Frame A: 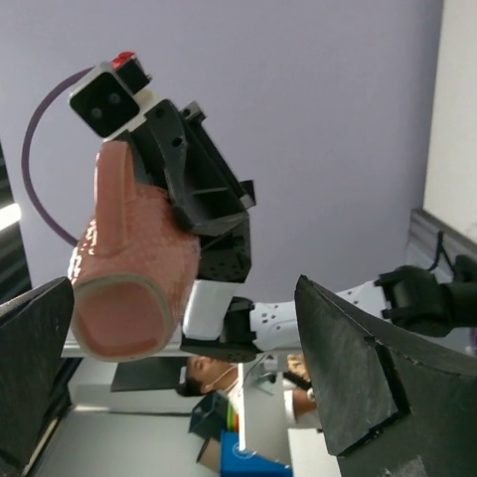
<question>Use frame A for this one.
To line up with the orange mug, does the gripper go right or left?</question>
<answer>left</answer>
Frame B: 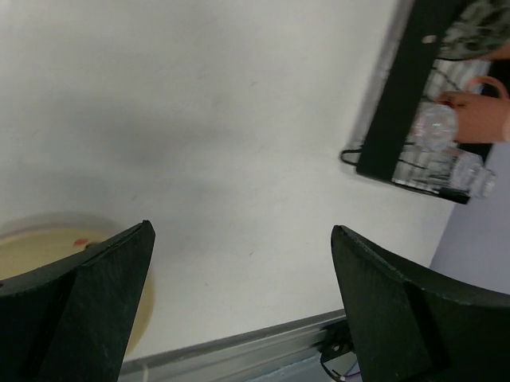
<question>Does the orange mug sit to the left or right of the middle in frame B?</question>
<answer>right</answer>
